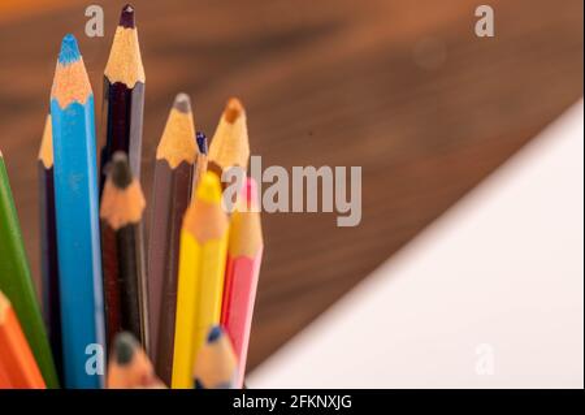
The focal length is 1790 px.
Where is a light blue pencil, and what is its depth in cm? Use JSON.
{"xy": [77, 220], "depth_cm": 31.4}
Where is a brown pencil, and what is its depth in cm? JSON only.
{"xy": [169, 229], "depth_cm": 32.0}
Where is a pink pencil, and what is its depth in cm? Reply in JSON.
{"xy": [242, 275], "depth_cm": 30.9}
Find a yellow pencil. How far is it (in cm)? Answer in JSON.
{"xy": [198, 276], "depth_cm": 29.7}
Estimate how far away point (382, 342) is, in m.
0.465
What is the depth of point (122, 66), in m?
0.316
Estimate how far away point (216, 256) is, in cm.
29.4
